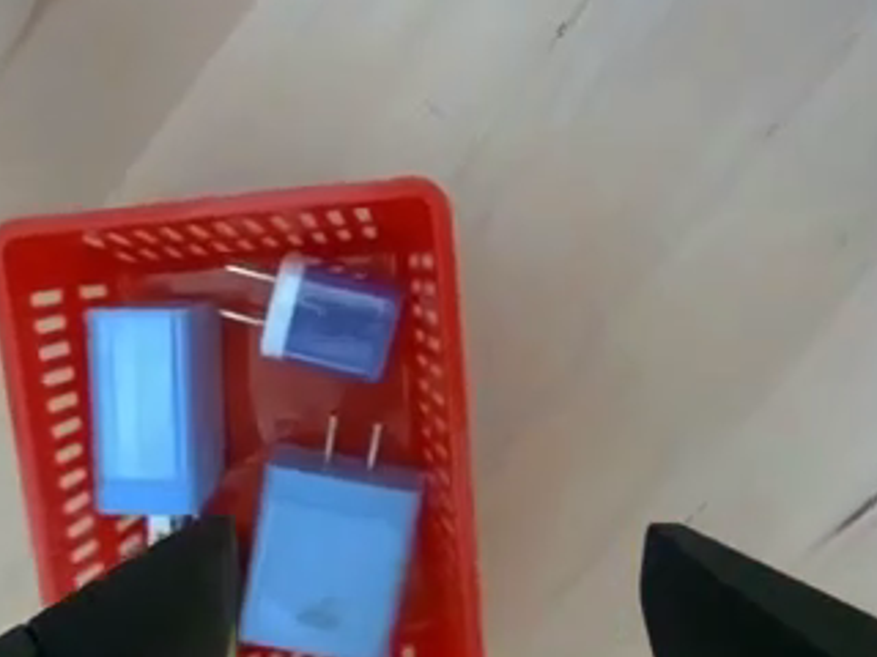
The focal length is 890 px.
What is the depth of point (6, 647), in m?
0.071
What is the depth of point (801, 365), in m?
0.264
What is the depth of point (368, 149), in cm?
26.1
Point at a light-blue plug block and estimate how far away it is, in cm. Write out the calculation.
Position in the image: (154, 340)
Edge pixels: (152, 308), (161, 513)
Span in pixels = √((161 − 152)² + (513 − 308)²) = 205 px
True span ≈ 5.3 cm
Distance from the camera = focal length × true span / span in pixels = 890 × 5.3 / 205 = 23.0 cm
